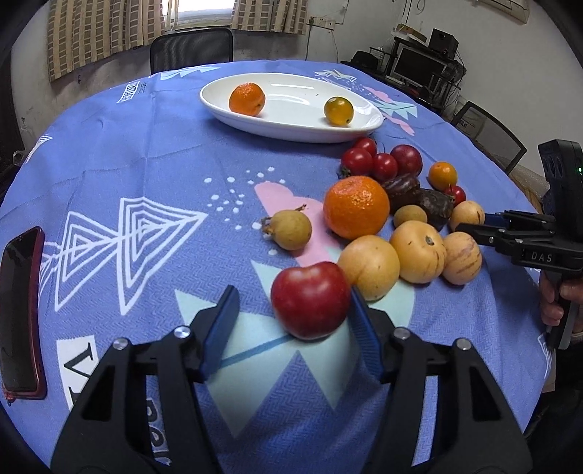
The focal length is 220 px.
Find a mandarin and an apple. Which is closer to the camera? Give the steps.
Mandarin: pixel (357, 206), depth ≈ 13.3 cm
Apple: pixel (310, 298), depth ≈ 9.3 cm
Depths: 9.3 < 13.3
Answer: apple
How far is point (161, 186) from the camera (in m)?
0.16
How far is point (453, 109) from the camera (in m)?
1.11
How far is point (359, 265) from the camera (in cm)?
11.7
